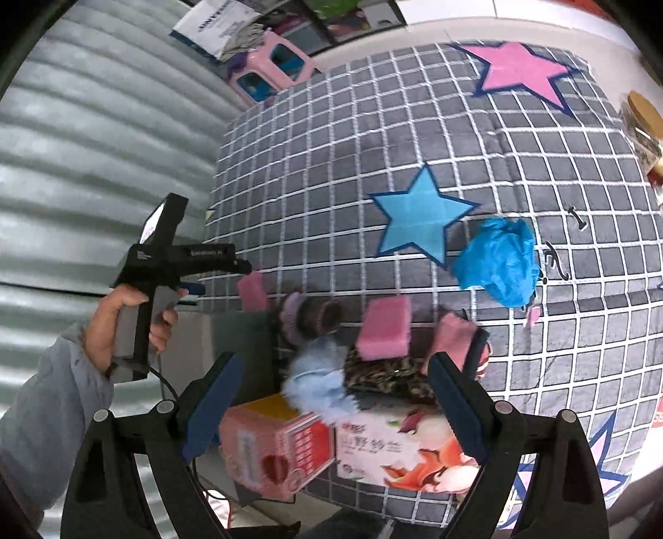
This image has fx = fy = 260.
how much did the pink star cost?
Can't tell the price of the pink star from a photo.
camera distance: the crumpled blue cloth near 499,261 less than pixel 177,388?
Yep
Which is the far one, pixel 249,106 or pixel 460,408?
Pixel 249,106
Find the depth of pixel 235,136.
About 18.7 inches
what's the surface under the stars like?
It's a grey surface with a white grid of lines, next to a corrugated metal shutter.
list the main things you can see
Star-shaped cutouts, a bright blue crumpled bundle, pink blocks, hair-tie-like rings, a fluffy pale blue item, printed boxes, a pink plastic stool and a hand holding a black and grey device.
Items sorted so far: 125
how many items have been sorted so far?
125 items have been sorted so far.
